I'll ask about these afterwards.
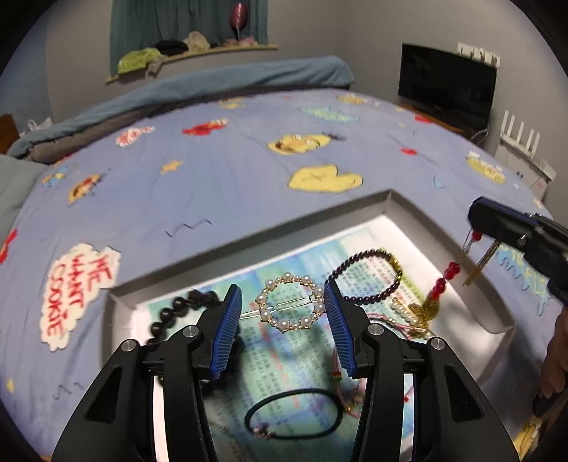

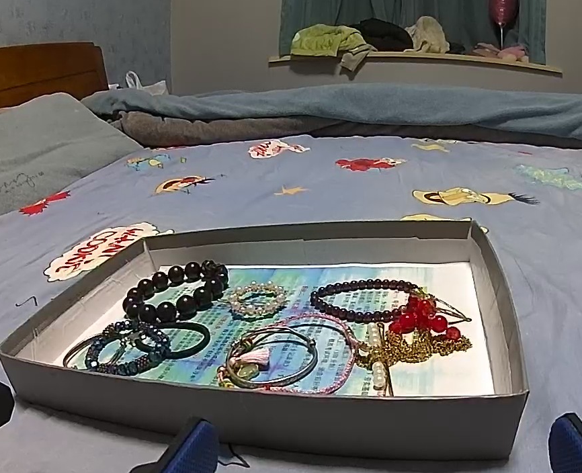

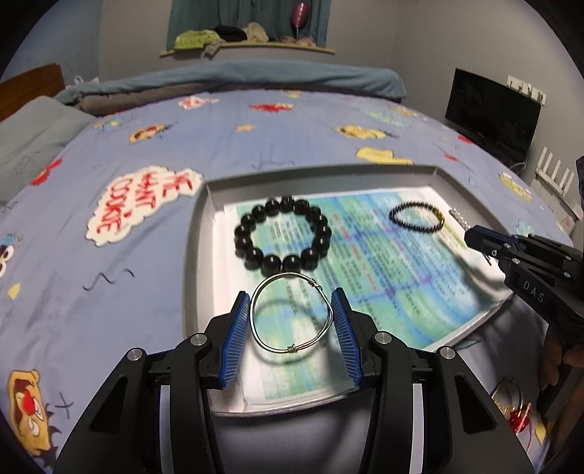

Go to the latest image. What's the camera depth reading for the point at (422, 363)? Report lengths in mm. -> 63
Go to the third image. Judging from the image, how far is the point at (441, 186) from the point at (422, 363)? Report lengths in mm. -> 270
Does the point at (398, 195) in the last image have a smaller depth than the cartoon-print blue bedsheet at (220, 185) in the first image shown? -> Yes.
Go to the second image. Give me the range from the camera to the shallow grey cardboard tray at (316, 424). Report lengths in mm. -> 142
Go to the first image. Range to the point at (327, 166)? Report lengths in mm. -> 319
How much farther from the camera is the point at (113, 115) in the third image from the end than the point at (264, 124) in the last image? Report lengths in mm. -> 154
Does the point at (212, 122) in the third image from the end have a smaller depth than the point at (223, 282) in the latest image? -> No.
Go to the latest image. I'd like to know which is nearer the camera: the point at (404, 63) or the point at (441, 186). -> point at (441, 186)
